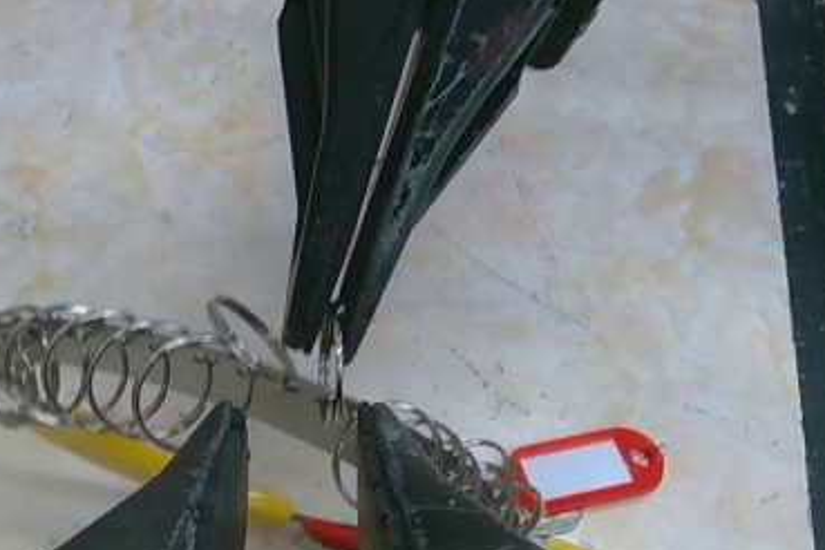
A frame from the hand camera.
How far are the fingers' ends from the red tag, in mm?
Answer: around 139 mm
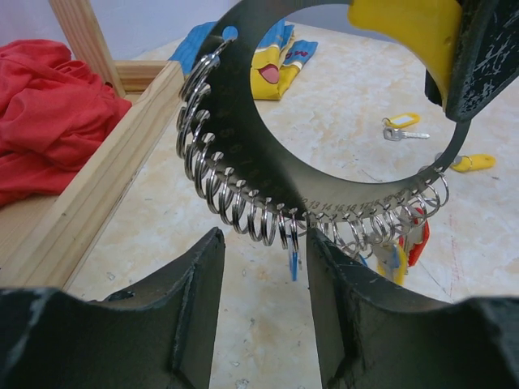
How far are the fingers' ends from the yellow tag near (402, 121), in mm?
Answer: around 328 mm
